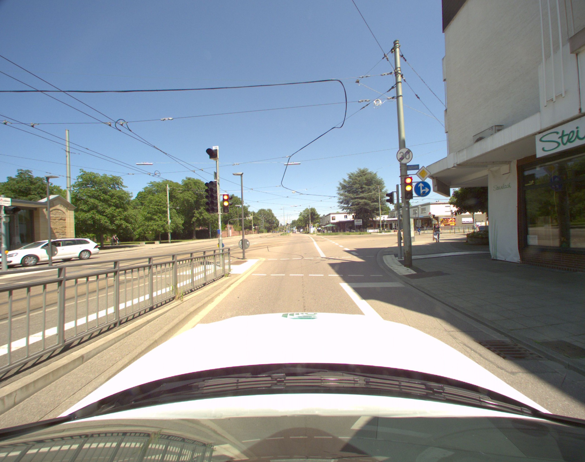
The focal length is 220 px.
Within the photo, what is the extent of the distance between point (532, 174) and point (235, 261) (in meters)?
11.8

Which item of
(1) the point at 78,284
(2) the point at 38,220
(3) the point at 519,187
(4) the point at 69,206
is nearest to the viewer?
(1) the point at 78,284

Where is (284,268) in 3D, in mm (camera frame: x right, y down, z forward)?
(-506, 1552, 8901)

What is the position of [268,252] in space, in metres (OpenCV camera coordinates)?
(-1.99, 1.60, 15.45)

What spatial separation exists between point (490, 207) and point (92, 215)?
109 feet

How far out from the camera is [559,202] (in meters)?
6.92

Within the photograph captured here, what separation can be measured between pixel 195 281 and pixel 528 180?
34.8 feet

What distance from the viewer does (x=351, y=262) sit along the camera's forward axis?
1002cm

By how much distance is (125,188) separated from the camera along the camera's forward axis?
29013mm

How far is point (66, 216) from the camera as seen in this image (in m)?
21.0

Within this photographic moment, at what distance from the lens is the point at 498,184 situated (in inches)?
298

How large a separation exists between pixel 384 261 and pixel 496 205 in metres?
4.35

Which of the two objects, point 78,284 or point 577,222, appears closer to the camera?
point 78,284

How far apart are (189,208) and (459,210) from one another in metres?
48.9

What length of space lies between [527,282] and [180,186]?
5370 cm

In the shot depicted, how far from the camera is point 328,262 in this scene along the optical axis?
10.1m

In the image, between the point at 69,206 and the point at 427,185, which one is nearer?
the point at 427,185

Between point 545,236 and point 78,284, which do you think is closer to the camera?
point 78,284

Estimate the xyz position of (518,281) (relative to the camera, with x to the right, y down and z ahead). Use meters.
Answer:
(5.29, 1.22, 5.22)

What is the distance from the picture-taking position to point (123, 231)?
89.8ft

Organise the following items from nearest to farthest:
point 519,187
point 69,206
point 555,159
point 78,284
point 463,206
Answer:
point 78,284 < point 555,159 < point 519,187 < point 463,206 < point 69,206

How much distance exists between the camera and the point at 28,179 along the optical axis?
26.6m

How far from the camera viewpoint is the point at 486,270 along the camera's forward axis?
6521 millimetres
